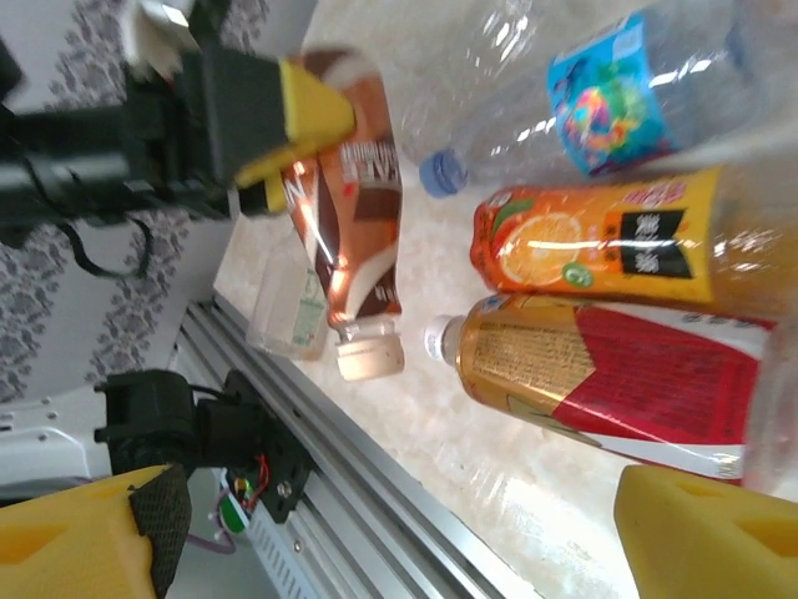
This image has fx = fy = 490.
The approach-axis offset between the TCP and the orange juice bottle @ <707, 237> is 11.3 centimetres.
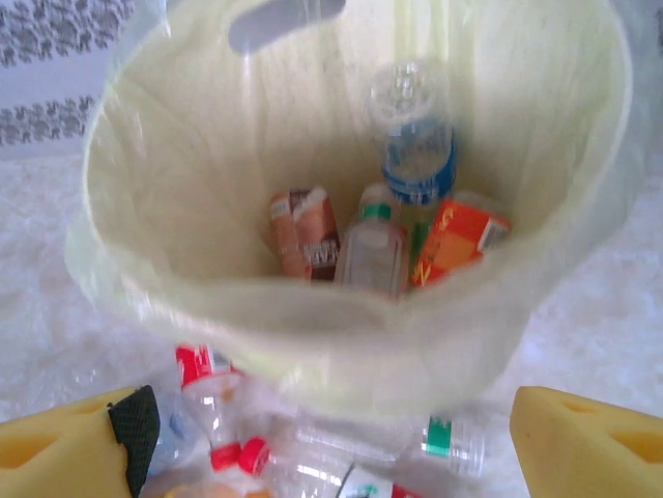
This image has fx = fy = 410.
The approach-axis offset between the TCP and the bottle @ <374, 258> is 24.5 centimetres.
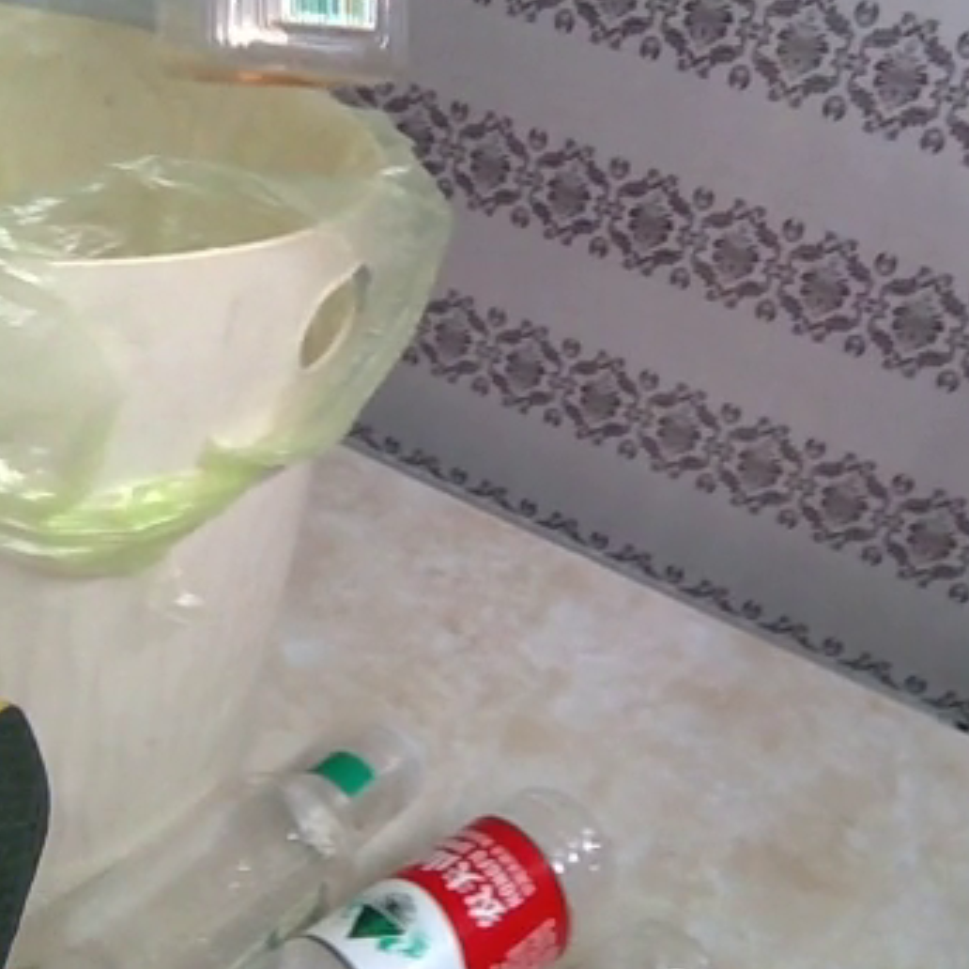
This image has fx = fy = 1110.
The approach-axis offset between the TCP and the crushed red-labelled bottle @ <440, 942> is 19.1 centimetres.
